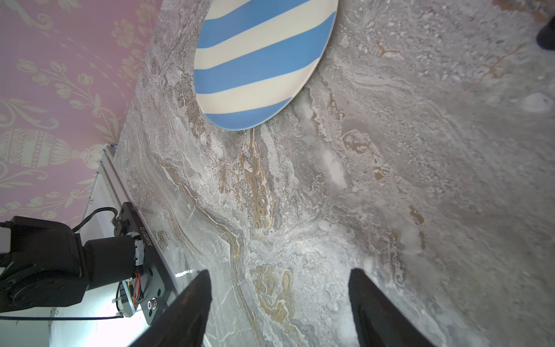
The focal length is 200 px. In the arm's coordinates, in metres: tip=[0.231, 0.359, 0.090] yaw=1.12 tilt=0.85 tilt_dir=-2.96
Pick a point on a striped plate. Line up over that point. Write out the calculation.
Striped plate: at (258, 60)
Going straight down, the gripper lands at: (330, 251)
Offset right in the picture ≈ -0.068 m
Offset up in the picture ≈ 0.185 m
Picture right, in the arm's axes = (cos(yaw), sin(yaw)) = (cos(1.12), sin(1.12)) = (0.436, 0.900)
Picture up, in the arm's axes = (-sin(yaw), cos(yaw)) = (-0.900, 0.436)
Move = offset right × picture right + offset up × picture up = -0.068 × (0.436, 0.900) + 0.185 × (-0.900, 0.436) = (-0.196, 0.019) m
Goal = tip + move = (0.231, 0.359) + (-0.196, 0.019) = (0.035, 0.378) m
Distance to move = √((-0.196)² + 0.019²) = 0.197 m
Already lined up (within 0.02 m)? 0.197 ≥ 0.02, so no
